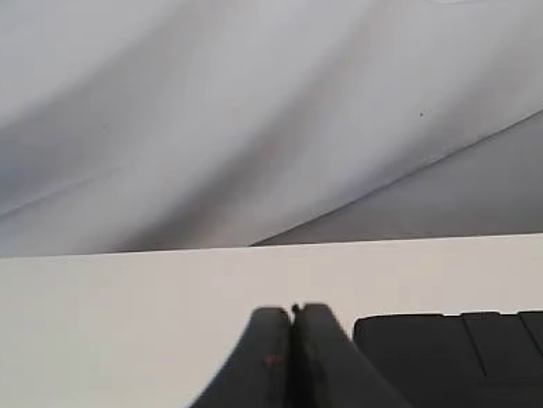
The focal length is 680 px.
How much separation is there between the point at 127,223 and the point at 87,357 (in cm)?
43.5

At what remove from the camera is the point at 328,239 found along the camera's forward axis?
99.2 cm

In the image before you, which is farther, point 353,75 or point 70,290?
point 353,75

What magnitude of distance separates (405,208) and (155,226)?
1.185 feet

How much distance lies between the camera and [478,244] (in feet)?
2.243

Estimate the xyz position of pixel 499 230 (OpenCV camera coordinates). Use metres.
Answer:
(0.339, 0.040, 1.004)

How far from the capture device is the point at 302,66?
89.0 centimetres

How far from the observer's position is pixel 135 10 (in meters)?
0.858

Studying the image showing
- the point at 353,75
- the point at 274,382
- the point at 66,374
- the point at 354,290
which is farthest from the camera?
the point at 353,75

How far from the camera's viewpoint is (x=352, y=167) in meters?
0.948

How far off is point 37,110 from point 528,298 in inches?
25.54

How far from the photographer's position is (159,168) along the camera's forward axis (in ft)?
3.062

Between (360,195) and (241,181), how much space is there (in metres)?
0.171

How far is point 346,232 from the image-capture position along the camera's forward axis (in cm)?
99.0

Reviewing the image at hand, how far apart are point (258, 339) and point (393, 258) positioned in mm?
580

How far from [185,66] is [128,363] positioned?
0.465 metres

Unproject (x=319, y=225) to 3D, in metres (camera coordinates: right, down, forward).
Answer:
(0.069, 0.031, 0.981)

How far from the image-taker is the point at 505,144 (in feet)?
3.127

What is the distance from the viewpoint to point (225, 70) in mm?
886

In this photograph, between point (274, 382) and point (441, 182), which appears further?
point (441, 182)

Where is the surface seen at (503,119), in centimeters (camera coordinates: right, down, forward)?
(32.3, -11.8, 93.9)

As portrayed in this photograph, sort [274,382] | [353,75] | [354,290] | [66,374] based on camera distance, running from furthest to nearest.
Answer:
[353,75]
[354,290]
[66,374]
[274,382]
